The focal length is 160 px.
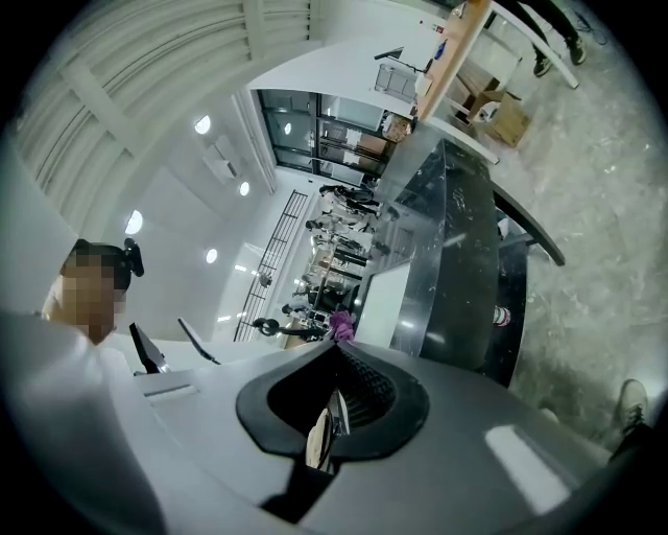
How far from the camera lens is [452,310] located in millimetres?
195

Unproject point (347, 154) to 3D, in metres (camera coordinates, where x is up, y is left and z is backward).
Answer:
(3.650, -0.343, -4.636)

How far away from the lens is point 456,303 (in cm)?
19.7

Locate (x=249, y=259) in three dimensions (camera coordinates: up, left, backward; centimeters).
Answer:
(17.2, 352.0, -594.5)

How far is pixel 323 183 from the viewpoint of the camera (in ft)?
19.457

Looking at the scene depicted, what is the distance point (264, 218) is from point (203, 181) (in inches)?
114.68

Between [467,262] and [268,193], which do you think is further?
[268,193]

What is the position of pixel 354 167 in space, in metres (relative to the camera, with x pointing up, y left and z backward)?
(3.391, -0.622, -5.056)

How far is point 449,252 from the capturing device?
21.3 centimetres

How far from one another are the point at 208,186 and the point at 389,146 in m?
5.650

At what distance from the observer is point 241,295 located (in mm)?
5651

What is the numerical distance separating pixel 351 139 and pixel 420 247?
535.0cm

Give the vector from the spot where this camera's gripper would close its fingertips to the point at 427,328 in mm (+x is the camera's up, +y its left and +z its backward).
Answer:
(-35, -130, -82)

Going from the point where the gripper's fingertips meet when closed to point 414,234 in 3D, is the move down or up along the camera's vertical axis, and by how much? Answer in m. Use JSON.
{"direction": "up", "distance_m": 0.118}

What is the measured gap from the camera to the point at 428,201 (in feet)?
0.978

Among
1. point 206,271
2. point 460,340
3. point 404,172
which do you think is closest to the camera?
point 460,340

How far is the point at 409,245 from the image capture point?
0.341m

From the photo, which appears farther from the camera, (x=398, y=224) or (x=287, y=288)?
(x=287, y=288)

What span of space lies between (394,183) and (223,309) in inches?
274.08

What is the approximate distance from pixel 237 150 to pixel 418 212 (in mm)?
6405

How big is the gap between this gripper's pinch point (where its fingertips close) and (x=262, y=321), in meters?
1.252

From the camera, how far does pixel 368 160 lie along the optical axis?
4.609 meters

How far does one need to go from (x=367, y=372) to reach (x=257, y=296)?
6.671 meters

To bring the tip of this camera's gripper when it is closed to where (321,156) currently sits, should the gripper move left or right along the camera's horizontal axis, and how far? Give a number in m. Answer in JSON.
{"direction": "left", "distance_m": 0.515}

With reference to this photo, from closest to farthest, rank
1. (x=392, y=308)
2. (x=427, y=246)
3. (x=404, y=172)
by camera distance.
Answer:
(x=427, y=246)
(x=392, y=308)
(x=404, y=172)

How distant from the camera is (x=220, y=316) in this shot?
5.106 m

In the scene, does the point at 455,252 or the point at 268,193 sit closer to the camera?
the point at 455,252
